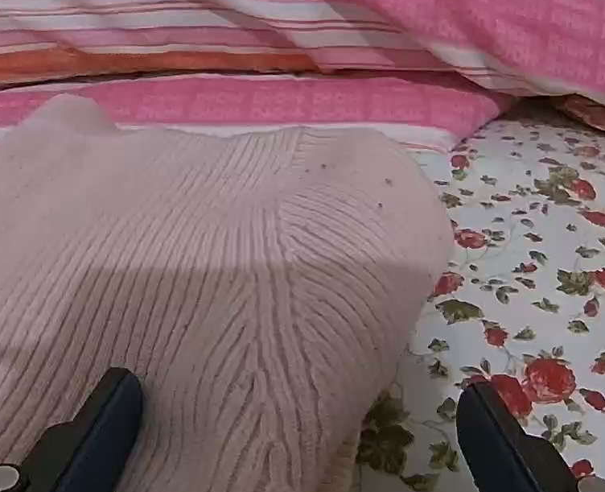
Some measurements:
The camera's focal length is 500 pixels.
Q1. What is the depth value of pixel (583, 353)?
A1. About 156 millimetres from the camera.

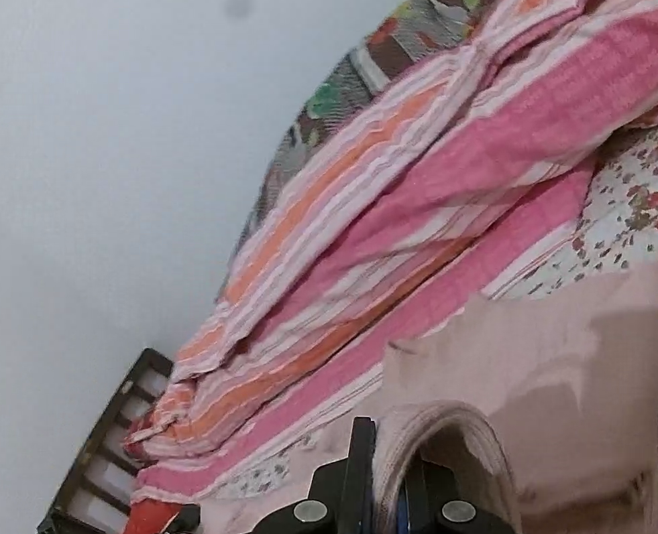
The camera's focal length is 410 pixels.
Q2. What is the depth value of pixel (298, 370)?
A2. About 607 millimetres from the camera.

